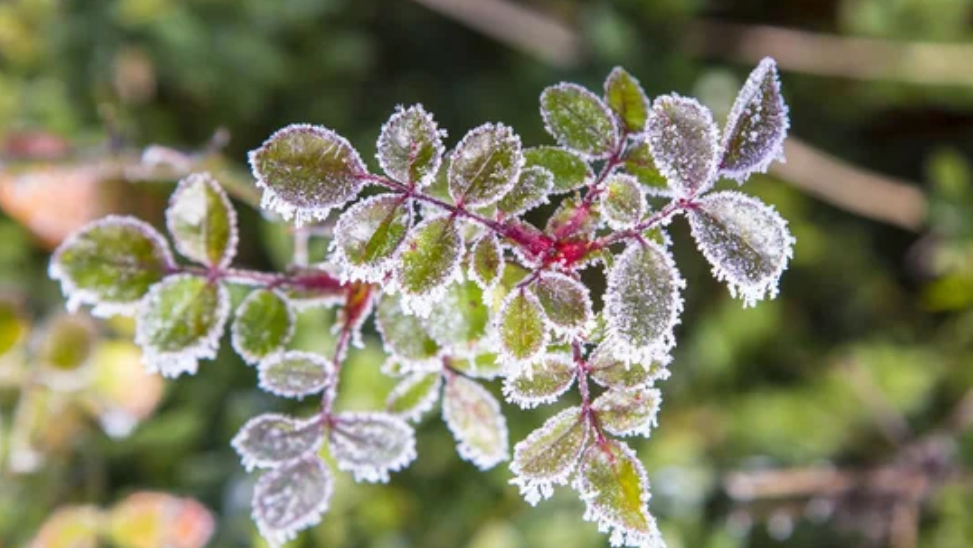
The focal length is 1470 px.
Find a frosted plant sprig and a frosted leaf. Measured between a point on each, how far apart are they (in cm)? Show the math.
Frosted plant sprig: pixel (463, 286), depth: about 21.7 cm
Frosted leaf: pixel (111, 264), depth: about 23.1 cm
Gap in the image plane: about 5.5 cm
Depth gap = 23.1 - 21.7 = 1.4 cm
Total distance = sqrt(gap in the image plane^2 + depth gap^2) = sqrt(5.5^2 + 1.4^2) = 5.7 cm
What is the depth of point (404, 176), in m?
0.20
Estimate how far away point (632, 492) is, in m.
0.20
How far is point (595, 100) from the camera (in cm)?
21.5
